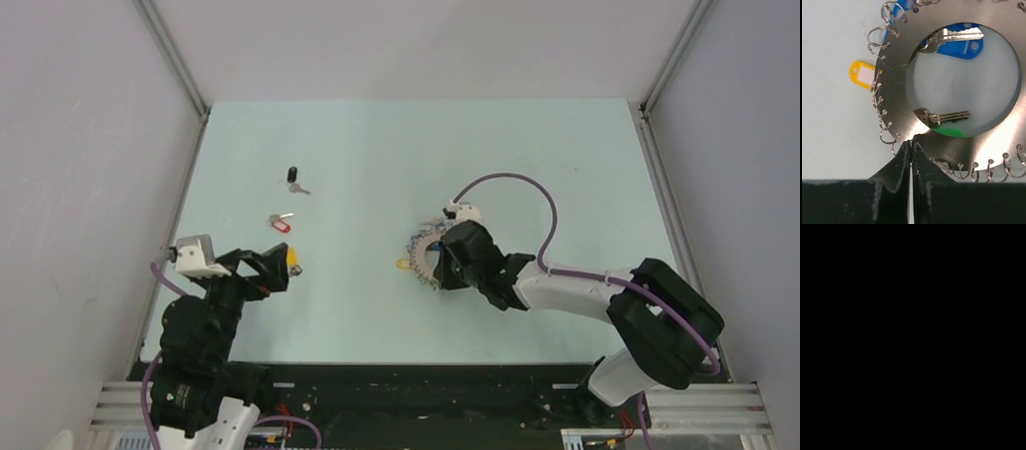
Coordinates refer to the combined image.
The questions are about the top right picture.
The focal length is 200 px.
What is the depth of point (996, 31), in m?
0.153
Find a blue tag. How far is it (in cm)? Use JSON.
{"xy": [956, 43], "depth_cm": 16.2}
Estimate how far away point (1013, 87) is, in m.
0.157
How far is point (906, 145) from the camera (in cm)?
13.3
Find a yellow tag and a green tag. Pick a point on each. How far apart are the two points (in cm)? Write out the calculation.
Yellow tag: pixel (863, 74), depth ~ 19.7 cm
Green tag: pixel (949, 131), depth ~ 17.3 cm
Offset across the image ~ 9.7 cm
Depth offset = 19.7 - 17.3 = 2.4 cm
Distance = sqrt(offset across the image**2 + depth offset**2) = sqrt(9.7**2 + 2.4**2) = 10.0 cm
